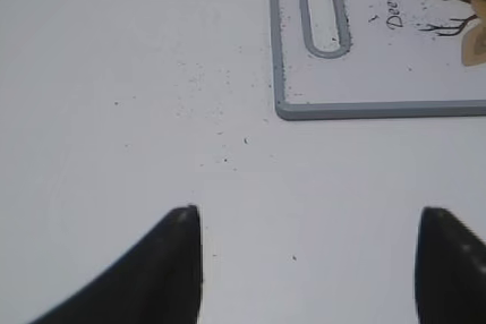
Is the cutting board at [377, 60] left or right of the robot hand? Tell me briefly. Right, that's it.
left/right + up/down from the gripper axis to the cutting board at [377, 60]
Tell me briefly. Move 6.2 centimeters right and 5.8 centimeters down.
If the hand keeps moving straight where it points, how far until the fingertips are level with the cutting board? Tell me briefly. 34.8 centimeters or so.
